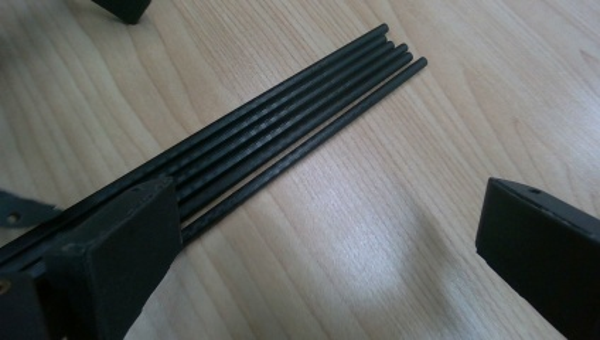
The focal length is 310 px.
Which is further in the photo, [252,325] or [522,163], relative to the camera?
[522,163]

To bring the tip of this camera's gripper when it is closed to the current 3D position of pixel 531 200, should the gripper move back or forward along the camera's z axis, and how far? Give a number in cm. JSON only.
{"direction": "back", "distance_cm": 4.4}

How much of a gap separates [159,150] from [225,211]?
3.8cm

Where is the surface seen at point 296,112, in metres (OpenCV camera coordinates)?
(-0.001, -0.023, 0.127)

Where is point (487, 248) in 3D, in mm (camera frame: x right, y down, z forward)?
(50, 21, 82)

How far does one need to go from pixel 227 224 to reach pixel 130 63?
87 millimetres

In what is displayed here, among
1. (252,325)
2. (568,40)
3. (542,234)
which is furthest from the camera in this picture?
(568,40)

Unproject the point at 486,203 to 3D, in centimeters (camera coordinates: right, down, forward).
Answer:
(4.9, 0.9, 8.1)

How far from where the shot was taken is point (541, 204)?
0.07 metres

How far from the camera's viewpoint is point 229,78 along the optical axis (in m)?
0.14

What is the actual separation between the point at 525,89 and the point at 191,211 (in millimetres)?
151

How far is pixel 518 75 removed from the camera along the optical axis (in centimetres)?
13.9

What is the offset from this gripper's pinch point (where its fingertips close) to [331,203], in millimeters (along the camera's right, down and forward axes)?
(3, 6, 4)

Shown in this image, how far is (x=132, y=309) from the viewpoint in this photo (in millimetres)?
64

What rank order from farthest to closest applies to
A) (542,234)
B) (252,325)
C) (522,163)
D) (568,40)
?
(568,40) > (522,163) > (252,325) > (542,234)

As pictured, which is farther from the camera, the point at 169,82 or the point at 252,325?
the point at 169,82

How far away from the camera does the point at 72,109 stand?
0.420 feet

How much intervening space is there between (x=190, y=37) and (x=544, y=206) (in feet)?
0.48

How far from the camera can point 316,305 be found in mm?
104

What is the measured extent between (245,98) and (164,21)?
0.06m

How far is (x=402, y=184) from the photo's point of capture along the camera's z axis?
11.9cm

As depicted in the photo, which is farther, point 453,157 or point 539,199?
point 453,157

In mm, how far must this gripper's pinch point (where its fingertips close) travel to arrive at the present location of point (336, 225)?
15

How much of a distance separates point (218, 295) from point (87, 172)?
0.07m

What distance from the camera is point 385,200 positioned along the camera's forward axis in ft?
0.38

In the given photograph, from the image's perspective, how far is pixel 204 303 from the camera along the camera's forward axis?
10.3 cm

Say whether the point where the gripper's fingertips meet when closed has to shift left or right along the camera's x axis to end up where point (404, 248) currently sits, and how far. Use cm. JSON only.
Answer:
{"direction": "right", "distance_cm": 2.9}
